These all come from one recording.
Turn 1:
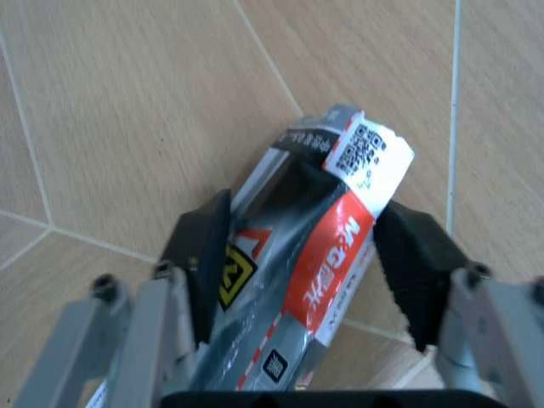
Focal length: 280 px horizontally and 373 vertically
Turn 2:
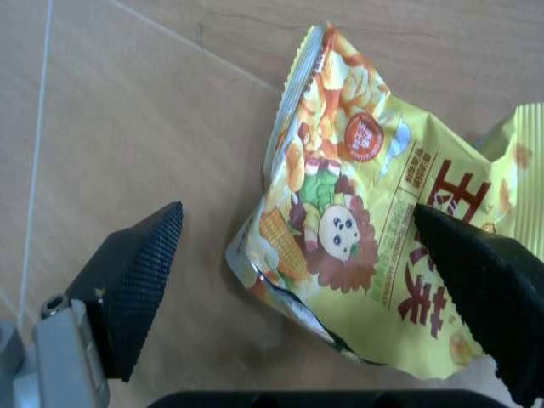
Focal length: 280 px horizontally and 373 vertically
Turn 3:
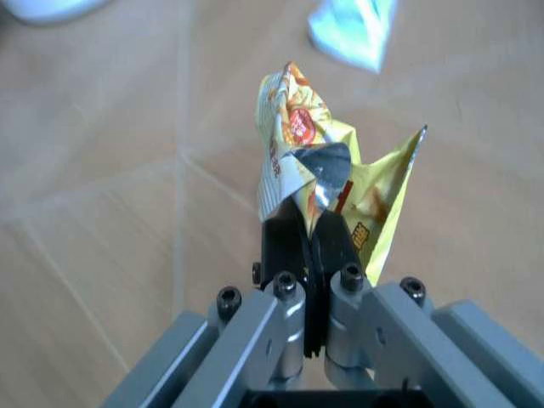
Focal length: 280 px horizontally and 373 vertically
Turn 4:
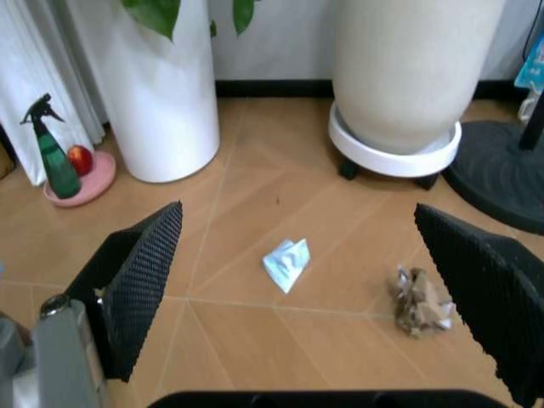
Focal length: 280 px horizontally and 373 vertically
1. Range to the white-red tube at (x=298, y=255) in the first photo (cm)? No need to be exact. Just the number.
11
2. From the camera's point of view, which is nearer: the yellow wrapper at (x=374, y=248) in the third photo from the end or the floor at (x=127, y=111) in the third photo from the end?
yellow wrapper
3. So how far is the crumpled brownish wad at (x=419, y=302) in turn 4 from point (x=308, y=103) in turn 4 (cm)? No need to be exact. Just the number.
82
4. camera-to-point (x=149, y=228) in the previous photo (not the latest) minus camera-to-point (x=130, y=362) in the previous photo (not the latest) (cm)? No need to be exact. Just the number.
5
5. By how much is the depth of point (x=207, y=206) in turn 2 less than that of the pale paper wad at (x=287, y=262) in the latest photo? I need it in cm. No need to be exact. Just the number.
51
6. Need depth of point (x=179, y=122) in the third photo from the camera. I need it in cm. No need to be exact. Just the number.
33
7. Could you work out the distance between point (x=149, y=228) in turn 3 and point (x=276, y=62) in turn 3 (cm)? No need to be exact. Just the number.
21
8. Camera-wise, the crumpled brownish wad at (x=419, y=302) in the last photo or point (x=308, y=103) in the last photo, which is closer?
crumpled brownish wad at (x=419, y=302) in the last photo
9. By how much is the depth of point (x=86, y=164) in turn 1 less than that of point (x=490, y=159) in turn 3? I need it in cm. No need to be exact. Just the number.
8
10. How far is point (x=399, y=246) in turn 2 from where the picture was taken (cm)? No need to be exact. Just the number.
12
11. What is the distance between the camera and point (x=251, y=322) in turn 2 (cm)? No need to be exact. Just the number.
13
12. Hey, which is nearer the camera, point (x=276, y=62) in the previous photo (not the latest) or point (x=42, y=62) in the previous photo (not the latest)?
point (x=276, y=62) in the previous photo (not the latest)
